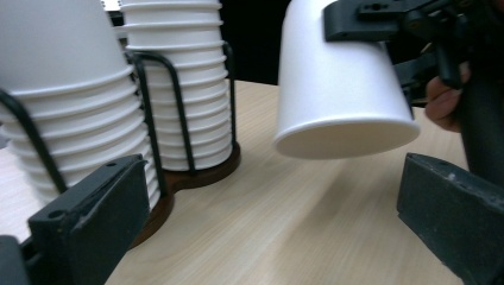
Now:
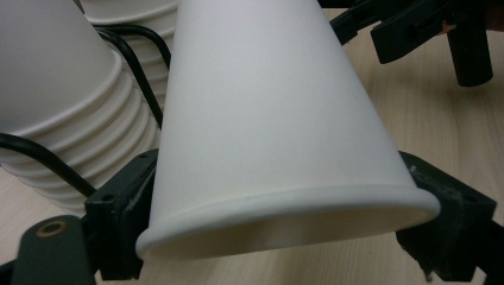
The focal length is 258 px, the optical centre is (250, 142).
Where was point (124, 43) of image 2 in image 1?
[140, 63]
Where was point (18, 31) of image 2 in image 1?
[47, 16]
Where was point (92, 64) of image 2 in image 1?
[99, 60]
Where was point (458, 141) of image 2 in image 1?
hidden
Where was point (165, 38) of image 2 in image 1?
[180, 70]
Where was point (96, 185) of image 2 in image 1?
[63, 168]
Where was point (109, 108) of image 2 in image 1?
[100, 100]
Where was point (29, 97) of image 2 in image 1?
[34, 66]
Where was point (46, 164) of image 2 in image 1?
[22, 125]
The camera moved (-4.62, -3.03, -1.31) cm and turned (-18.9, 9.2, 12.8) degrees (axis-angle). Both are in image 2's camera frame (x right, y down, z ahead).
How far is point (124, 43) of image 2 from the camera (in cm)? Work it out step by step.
In image 1: (140, 63)
Lens distortion: small
With the camera's turn undone = (140, 63) rotated by (18.9, -9.2, -12.8) degrees = (31, -17)
Parallax in x = 31 − 124 = -93 px
Pixels from centre = 31 − 250 = -219 px
Depth = (focal length × move right − pixels from centre × move ahead) / parallax = (258 × (-4.62) − (-219) × (-1.31)) / (-93) = (-1191.96 − 286.89) / (-93) = -1478.85 / (-93) = 15.9 cm
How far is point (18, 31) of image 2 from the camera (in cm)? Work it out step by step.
In image 1: (47, 16)
Lens distortion: small
With the camera's turn undone = (47, 16) rotated by (18.9, -9.2, -12.8) degrees = (-148, -73)
Parallax in x = -148 − 18 = -166 px
Pixels from centre = -148 − 250 = -398 px
Depth = (focal length × move right − pixels from centre × move ahead) / parallax = (258 × (-4.62) − (-398) × (-1.31)) / (-166) = (-1191.96 − 521.38) / (-166) = -1713.34 / (-166) = 10.3 cm
